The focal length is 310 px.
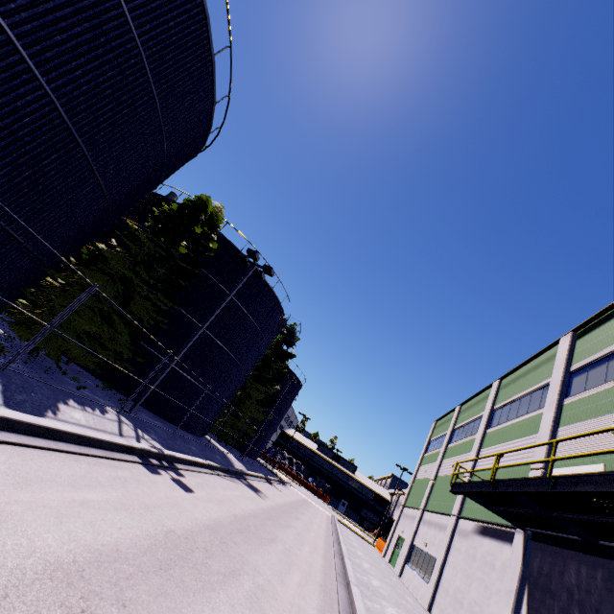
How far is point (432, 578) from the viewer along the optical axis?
17906 mm

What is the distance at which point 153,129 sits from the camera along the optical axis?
11359 mm

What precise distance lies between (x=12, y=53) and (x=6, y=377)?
25.5ft

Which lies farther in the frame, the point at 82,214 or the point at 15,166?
the point at 82,214

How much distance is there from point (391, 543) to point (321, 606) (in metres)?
28.9

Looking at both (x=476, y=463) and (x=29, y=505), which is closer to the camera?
(x=29, y=505)

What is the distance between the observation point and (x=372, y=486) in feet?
241

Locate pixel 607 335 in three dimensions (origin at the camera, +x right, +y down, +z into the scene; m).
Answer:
(13.16, 1.24, 13.43)

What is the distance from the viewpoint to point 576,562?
377 inches

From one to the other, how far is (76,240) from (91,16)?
288 inches

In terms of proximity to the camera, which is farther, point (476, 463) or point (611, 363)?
point (476, 463)

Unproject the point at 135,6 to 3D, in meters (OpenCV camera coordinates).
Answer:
(-4.85, -8.52, 8.70)

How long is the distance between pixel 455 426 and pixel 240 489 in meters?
21.9

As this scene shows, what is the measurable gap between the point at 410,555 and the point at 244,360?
20.2 meters

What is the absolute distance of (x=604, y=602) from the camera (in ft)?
26.8

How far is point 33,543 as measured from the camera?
3.57m

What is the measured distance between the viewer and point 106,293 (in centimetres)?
1267

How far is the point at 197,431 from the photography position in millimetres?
23359

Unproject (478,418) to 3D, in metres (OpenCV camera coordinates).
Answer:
(13.45, 8.78, 24.11)

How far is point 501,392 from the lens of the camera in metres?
21.9

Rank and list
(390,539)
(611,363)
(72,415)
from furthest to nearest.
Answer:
(390,539) > (611,363) > (72,415)

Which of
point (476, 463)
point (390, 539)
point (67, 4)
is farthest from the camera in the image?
point (390, 539)

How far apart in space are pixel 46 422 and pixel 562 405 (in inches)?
747
